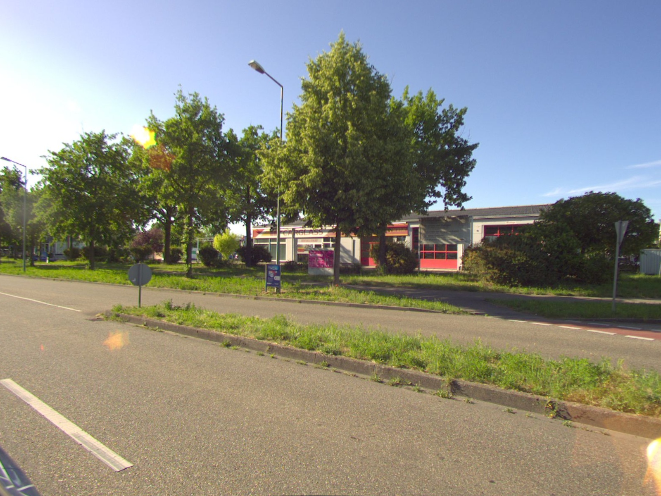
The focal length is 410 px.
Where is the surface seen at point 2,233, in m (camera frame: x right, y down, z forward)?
(-34.89, -1.52, 42.89)

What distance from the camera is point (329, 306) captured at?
46.5 feet

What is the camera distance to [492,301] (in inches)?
605

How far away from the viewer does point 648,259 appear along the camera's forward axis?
37195 mm

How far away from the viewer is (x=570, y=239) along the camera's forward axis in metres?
19.5

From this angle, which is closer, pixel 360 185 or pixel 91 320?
pixel 91 320

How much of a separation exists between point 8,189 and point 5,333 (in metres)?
37.1

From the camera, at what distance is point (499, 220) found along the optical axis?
31103mm

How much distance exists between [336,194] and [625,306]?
9.78 m

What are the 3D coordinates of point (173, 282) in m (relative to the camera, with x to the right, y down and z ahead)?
(-7.66, 1.64, 19.89)

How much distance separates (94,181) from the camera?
90.8 ft

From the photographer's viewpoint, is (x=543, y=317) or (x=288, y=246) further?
(x=288, y=246)

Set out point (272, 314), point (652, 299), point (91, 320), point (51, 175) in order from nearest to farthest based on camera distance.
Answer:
point (91, 320) < point (272, 314) < point (652, 299) < point (51, 175)

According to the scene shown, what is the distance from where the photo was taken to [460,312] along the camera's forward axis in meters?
13.1

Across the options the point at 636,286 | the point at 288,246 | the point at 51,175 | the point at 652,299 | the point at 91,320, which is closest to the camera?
the point at 91,320

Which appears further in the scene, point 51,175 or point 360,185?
point 51,175

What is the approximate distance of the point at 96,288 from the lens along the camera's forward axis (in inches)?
824

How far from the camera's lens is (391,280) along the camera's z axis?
2201cm

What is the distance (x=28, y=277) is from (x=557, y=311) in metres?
32.7

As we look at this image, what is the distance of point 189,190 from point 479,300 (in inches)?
571

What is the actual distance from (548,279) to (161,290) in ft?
58.2

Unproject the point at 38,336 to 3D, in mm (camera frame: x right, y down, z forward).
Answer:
(-5581, 1641, 7729)

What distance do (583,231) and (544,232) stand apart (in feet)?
5.66
